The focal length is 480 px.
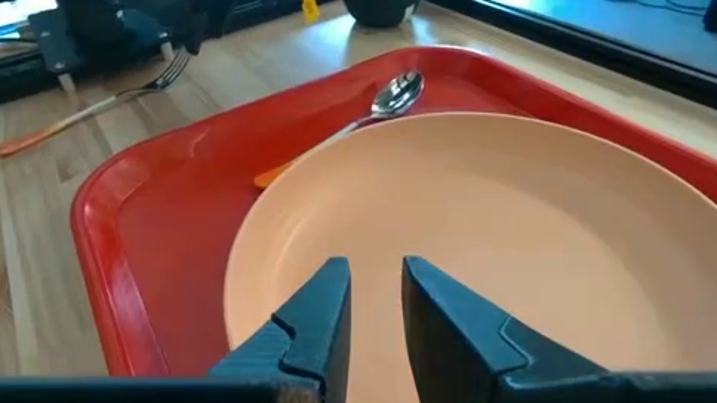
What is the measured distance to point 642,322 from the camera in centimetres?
24.4

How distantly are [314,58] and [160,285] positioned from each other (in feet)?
1.000

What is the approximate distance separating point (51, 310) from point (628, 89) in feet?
1.525

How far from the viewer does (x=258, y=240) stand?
0.256 metres

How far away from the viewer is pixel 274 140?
38.2cm

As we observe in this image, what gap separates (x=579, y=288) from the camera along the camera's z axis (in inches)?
10.27

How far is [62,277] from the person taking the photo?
0.934ft

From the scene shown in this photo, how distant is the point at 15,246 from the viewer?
308mm

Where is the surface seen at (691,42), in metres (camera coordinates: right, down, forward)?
(1.592, -0.765, 2.357)

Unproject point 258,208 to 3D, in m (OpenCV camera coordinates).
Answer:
(-0.056, 0.004, 0.264)

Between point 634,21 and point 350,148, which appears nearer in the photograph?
point 350,148

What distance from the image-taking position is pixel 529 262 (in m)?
0.275

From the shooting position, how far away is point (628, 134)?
337 millimetres

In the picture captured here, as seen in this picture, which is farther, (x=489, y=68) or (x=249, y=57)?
(x=249, y=57)

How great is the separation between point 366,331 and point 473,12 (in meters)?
0.436

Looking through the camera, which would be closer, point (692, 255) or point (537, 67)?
point (692, 255)

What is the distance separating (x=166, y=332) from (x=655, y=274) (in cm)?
26.0

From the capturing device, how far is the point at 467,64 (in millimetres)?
436

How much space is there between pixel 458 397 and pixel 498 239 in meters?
0.228

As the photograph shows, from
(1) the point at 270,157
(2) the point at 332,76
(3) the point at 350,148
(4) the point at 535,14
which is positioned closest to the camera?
(3) the point at 350,148

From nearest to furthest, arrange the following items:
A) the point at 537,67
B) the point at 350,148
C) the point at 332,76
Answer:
the point at 350,148
the point at 332,76
the point at 537,67

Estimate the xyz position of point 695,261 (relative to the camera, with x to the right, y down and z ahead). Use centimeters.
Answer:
(16.9, 3.0, 24.8)

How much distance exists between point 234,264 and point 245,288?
0.013 m
